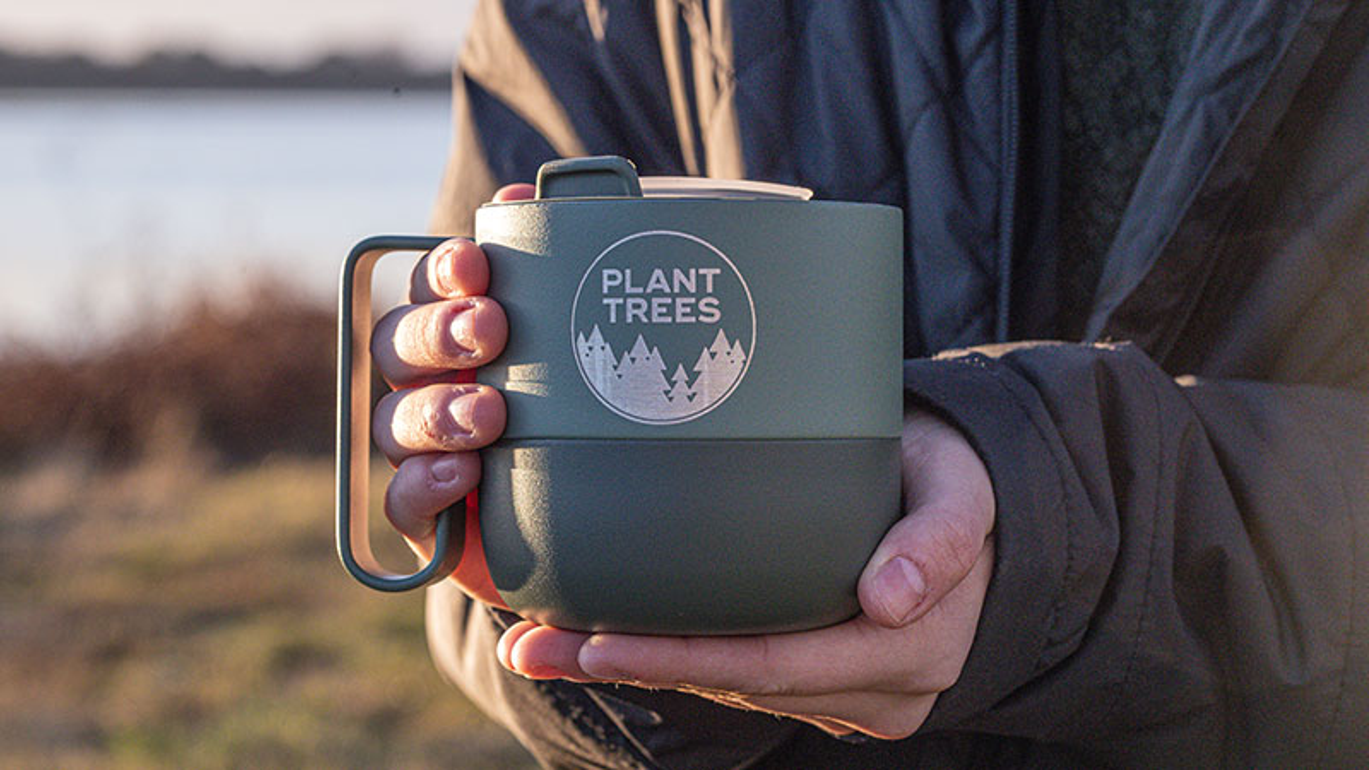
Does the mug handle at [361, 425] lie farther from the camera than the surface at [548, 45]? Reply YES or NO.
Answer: NO
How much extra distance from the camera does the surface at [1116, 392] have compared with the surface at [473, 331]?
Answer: 0.069 m
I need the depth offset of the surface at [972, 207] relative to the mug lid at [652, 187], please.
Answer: 0.111 m
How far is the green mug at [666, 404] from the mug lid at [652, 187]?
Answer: 0.062 m
